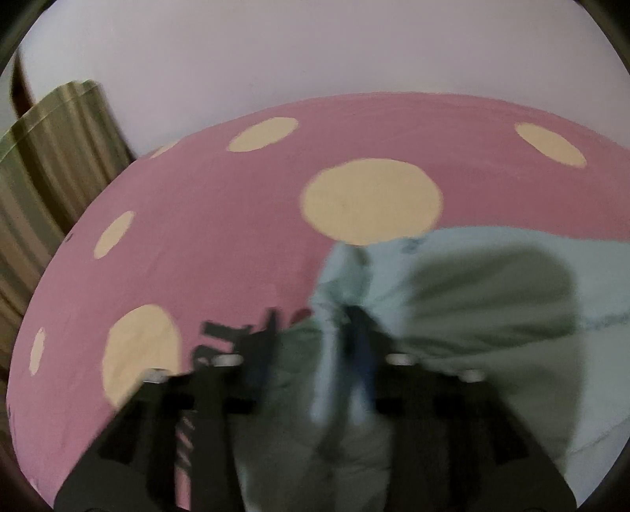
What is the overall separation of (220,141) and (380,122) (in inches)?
10.09

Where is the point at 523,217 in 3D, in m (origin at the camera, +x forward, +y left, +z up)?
(0.120, -0.143, 0.026)

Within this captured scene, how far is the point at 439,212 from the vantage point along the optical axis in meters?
0.143

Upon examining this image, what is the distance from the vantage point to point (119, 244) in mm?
248

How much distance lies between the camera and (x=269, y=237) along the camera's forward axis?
170 millimetres

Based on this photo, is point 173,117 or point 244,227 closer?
point 244,227

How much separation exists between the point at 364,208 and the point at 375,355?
11.0 cm

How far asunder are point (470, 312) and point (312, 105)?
36.9 cm

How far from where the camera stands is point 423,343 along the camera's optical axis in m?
0.095

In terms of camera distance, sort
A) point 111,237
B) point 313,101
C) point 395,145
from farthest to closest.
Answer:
point 313,101
point 111,237
point 395,145

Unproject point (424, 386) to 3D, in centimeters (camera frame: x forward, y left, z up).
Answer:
(6.0, -3.3, -3.9)

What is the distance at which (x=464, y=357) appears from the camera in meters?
0.081

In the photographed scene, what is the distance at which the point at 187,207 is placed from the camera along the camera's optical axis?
0.778 feet

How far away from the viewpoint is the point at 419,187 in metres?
0.161

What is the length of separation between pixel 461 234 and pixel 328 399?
10.0 centimetres

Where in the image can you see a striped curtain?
[51,166]

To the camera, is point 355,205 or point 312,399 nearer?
point 312,399

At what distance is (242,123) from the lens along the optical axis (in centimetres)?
38.0
